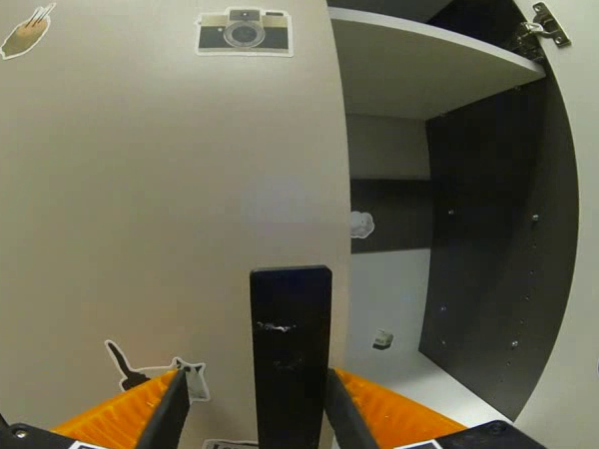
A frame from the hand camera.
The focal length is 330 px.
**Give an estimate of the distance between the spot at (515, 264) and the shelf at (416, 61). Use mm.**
259 millimeters

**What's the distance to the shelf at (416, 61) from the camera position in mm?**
254 millimeters

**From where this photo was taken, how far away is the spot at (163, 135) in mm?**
132 millimeters

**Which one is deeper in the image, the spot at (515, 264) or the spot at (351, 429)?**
the spot at (515, 264)

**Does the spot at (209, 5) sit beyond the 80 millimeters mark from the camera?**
yep

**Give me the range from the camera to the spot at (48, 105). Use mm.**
116 millimeters

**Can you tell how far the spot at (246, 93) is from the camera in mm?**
139 millimeters

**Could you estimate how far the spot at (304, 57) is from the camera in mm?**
144 millimeters

